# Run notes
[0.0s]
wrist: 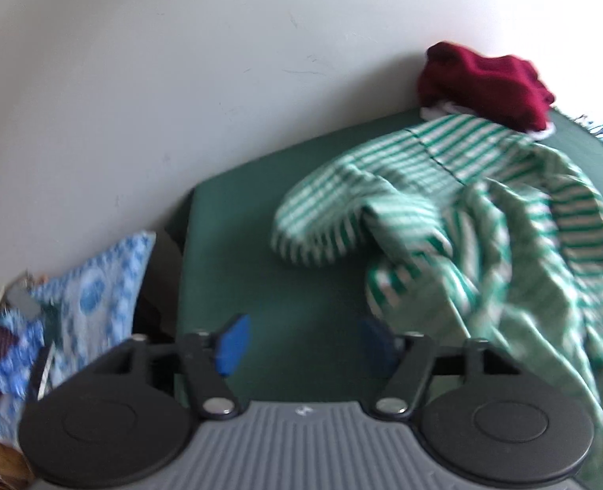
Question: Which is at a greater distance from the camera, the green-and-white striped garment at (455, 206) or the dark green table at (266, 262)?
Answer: The dark green table

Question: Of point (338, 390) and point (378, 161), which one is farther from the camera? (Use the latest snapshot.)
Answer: Point (378, 161)

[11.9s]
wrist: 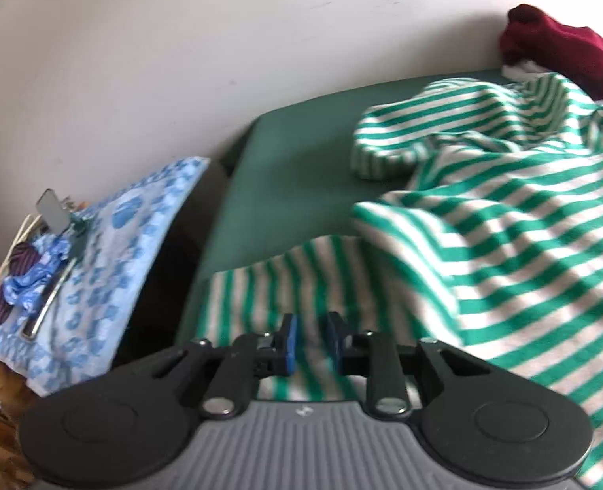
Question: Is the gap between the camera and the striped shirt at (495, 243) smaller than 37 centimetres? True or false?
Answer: True

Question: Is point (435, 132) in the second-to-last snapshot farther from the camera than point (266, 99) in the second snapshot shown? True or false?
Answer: False

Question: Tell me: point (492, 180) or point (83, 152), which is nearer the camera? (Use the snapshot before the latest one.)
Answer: Point (492, 180)

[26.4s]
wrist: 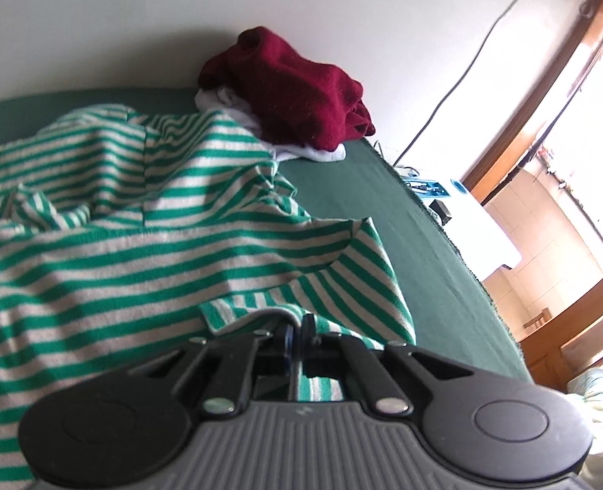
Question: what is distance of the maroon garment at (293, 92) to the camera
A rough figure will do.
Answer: About 35 centimetres

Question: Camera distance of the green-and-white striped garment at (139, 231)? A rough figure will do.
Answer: About 21 centimetres

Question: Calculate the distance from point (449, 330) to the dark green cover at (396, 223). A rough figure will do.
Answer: About 17 centimetres

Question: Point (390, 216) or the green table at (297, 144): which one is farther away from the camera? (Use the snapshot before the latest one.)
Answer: The green table at (297, 144)

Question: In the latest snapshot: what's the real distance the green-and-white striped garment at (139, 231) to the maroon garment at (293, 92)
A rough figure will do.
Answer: About 26 centimetres

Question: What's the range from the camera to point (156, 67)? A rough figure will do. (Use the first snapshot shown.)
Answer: About 38 centimetres

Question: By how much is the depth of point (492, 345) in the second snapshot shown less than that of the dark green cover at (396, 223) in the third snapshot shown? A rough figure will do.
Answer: 27 centimetres

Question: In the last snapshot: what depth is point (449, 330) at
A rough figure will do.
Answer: About 30 centimetres

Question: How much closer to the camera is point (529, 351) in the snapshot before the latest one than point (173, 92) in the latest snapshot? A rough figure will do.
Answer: 30 centimetres

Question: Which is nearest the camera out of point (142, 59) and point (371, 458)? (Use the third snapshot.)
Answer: Point (371, 458)

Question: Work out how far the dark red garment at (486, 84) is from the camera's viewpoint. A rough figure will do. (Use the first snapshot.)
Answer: About 33 centimetres

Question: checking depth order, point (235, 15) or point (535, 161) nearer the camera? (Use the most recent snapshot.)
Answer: Point (235, 15)

